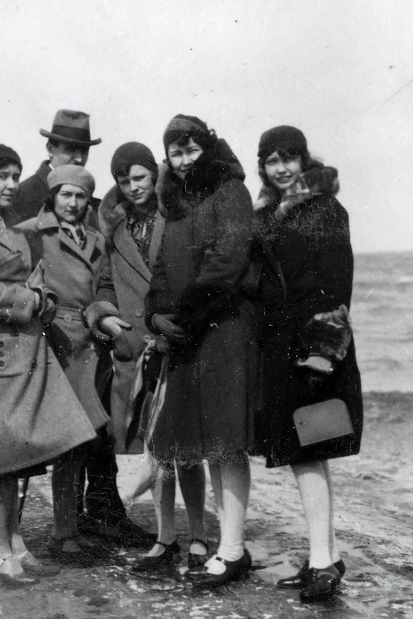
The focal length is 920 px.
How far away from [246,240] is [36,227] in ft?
2.70

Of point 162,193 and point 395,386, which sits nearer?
point 162,193

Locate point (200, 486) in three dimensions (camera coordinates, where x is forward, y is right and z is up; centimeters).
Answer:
(372, -2, -73)

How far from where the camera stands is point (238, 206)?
3.29 metres

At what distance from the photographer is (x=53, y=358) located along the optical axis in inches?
138

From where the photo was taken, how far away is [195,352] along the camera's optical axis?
11.3ft

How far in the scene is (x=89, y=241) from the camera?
142 inches

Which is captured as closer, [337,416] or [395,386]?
[337,416]

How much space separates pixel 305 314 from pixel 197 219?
1.71ft

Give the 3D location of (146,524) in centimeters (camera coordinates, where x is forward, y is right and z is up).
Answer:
(393, -26, -93)

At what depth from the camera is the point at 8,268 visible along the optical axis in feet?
11.0

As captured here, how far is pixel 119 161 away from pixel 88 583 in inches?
59.0

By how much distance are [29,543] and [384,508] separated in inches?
57.4

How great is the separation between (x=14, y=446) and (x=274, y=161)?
4.59 feet

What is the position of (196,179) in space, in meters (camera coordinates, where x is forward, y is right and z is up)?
(3.28, -0.04, 0.46)

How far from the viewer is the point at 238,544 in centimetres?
342

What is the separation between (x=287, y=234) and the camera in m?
3.28

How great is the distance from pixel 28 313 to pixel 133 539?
3.41 feet

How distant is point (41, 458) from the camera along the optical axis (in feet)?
11.2

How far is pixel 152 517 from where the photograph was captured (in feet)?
13.2
